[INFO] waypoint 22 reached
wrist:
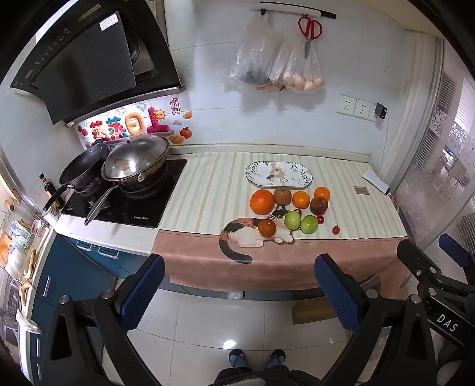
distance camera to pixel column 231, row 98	68.5 cm
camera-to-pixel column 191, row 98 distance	68.9 cm
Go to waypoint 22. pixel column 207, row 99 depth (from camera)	69.0 cm
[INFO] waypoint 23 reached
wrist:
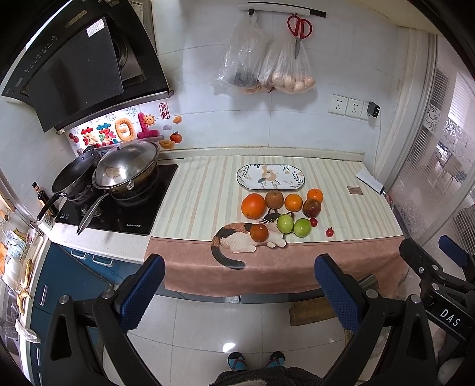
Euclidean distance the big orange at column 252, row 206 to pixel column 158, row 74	57.9 cm
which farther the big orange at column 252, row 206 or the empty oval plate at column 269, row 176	The empty oval plate
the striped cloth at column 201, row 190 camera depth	71.4 cm
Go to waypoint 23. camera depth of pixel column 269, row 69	48.3 cm
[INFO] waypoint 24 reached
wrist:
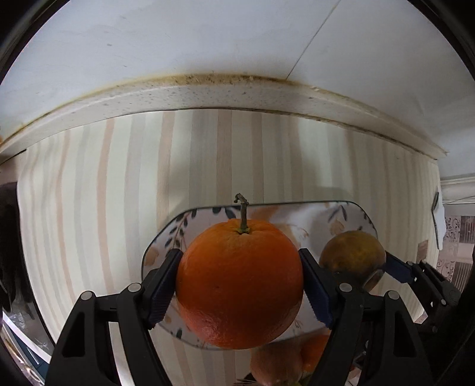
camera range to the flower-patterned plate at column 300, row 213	17.4 cm
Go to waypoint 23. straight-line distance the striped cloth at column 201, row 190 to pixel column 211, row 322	88.9 cm
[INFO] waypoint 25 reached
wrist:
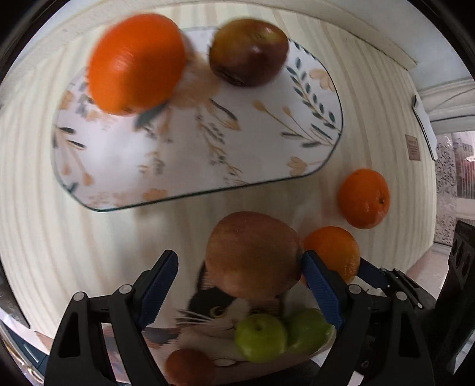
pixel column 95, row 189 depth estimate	11.3 cm
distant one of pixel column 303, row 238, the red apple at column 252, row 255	Pixel column 303, row 238
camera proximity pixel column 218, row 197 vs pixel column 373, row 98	Pixel column 218, row 197
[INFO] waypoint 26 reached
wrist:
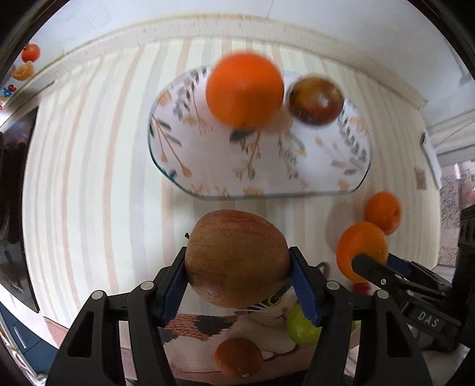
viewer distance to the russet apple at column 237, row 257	8.7 cm
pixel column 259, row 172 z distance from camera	18.9 cm
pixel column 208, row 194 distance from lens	16.1 cm
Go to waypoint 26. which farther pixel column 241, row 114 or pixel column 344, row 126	Pixel column 344, row 126
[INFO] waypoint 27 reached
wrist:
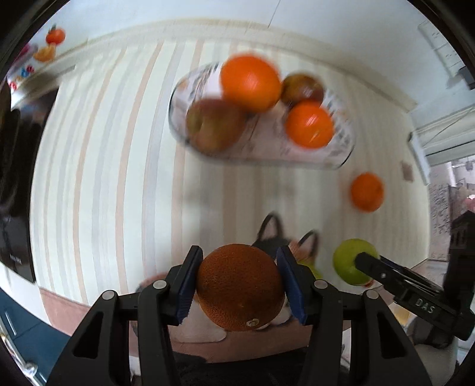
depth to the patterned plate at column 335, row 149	24.3 cm
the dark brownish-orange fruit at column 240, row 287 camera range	8.0 cm
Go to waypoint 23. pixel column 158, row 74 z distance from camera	48.6 cm
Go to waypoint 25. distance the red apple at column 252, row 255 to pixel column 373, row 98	28.5 cm
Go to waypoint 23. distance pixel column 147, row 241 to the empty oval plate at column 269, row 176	53.4 cm
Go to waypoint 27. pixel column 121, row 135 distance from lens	20.6 cm
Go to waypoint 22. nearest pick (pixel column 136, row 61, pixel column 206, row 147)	Pixel column 136, row 61
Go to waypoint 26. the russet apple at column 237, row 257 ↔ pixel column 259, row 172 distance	11.9 cm
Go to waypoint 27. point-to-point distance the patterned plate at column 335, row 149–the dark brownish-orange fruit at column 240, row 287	25.2 cm
